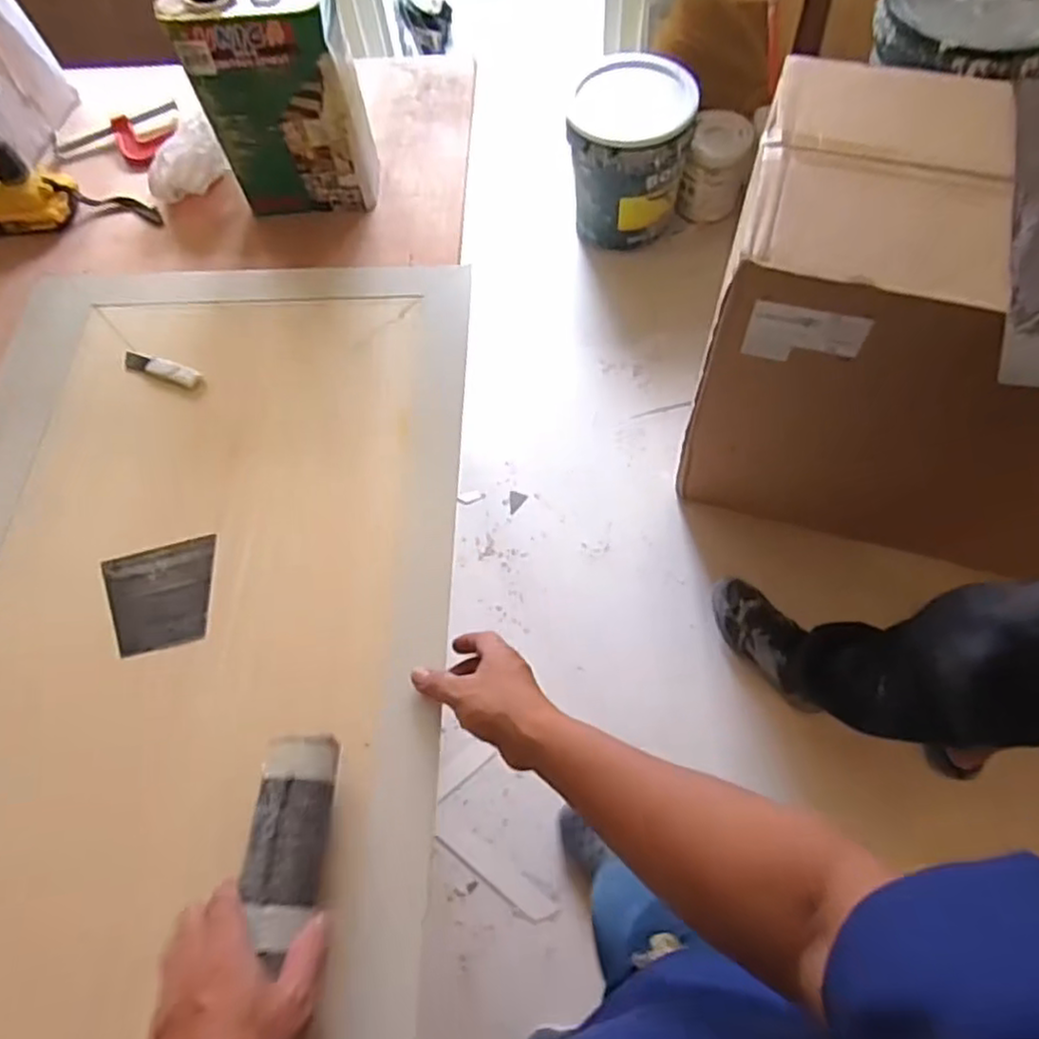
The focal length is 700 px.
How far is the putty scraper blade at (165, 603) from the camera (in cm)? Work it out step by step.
Endpoints: (102, 577), (215, 552)
True span ≈ 10.5 cm
Span in the image = √((215 − 102)² + (577 − 552)²) = 116 px
Depth = focal length × true span / span in the image = 700 × 10.5 / 116 = 63.4 cm
